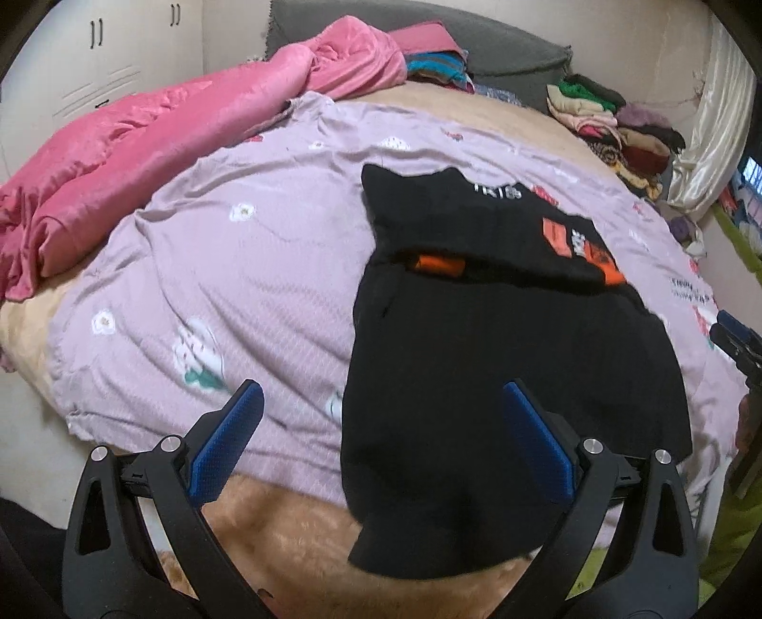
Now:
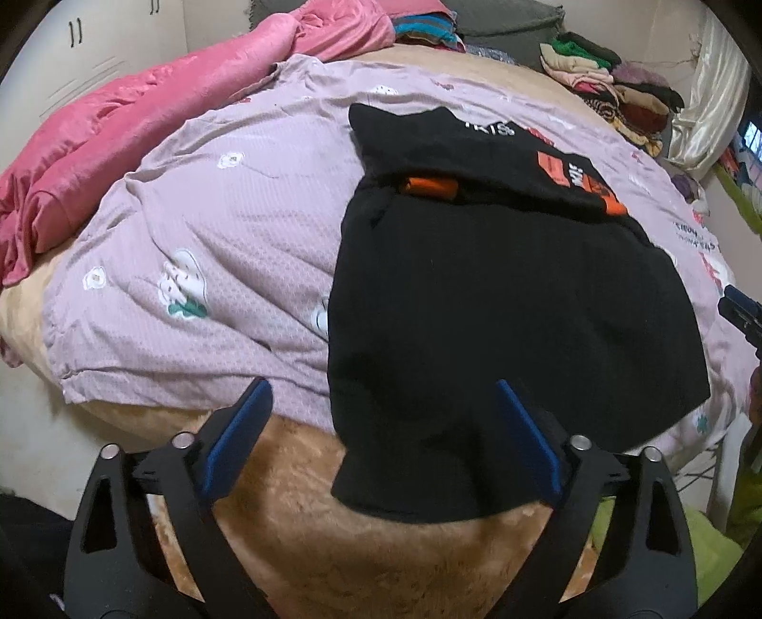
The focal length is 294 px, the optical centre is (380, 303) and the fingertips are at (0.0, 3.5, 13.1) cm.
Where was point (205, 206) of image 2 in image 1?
[217, 265]
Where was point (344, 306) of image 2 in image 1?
[357, 392]
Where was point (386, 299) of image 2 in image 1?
[395, 393]
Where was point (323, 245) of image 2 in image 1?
[335, 329]
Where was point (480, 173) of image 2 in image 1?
[487, 250]
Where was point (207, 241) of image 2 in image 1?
[222, 311]
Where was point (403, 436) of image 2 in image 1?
[407, 512]
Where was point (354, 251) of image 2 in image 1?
[365, 336]
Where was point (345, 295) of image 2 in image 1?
[358, 381]
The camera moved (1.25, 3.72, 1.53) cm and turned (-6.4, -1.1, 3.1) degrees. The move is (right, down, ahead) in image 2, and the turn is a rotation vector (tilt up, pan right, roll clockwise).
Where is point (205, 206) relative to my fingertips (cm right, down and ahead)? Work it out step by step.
Match in image 1: (217, 265)
Lens distortion: too large to triangulate
Estimated depth: about 23.8 cm
Right of the camera: about -17.0 cm
Down from the camera: about -9.4 cm
From the fingertips = (right, down, depth) - fingertips = (-17.0, -9.4, 23.8) - (0.0, 3.5, 13.1) = (-17.0, -12.9, 10.7) cm
Would closing now pinch that exact spot? no
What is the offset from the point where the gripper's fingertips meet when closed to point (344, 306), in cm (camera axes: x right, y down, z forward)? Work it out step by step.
Match in image 1: (357, 392)
Lens distortion: too large to triangulate
Estimated depth: about 15.2 cm
Right of the camera = (x - centre x) * depth / focal length = (344 - 380) * 15.2 / 294 = -1.9 cm
Down from the camera = (y - centre y) * depth / focal length = (306 - 303) * 15.2 / 294 = 0.2 cm
From the fingertips = (right, down, depth) - fingertips = (-1.9, 0.2, 15.2) - (0.0, 3.5, 13.1) = (-1.9, -3.3, 2.1) cm
Would closing now pinch that exact spot? no
